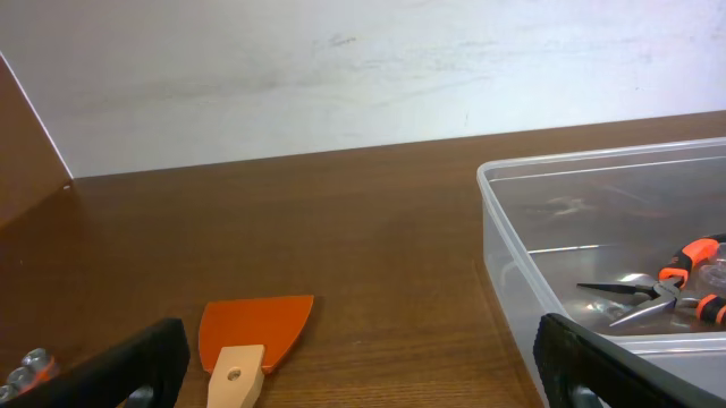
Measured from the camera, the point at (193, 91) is 57.2 centimetres away.
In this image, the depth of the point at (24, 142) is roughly 57.0 centimetres.
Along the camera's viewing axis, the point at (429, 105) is 58.7 centimetres out.
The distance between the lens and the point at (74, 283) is 39.6 centimetres.
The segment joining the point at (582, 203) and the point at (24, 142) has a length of 77.2 centimetres.
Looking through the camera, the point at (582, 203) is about 32.7 centimetres away.
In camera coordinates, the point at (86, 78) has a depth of 56.3 centimetres.
